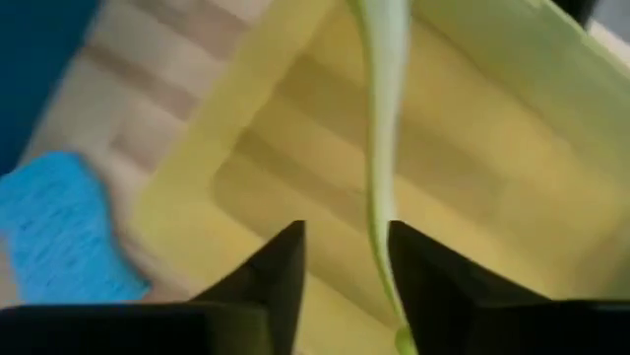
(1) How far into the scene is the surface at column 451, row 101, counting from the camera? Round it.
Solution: around 20 centimeters
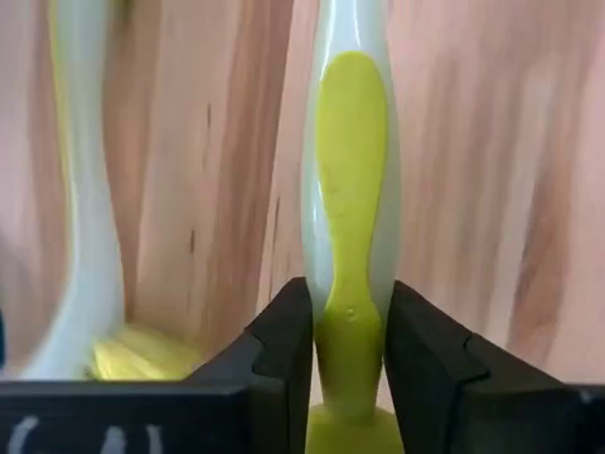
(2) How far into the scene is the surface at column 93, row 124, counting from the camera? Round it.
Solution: around 14 centimeters
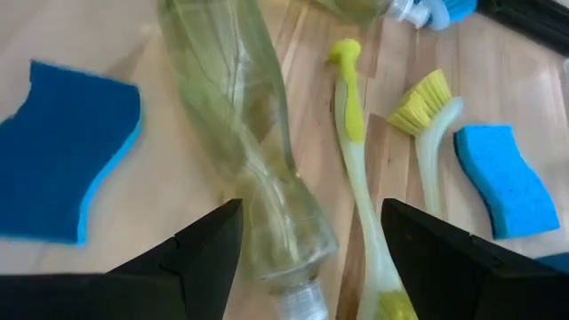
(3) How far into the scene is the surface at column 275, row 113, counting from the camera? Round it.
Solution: around 19 centimeters
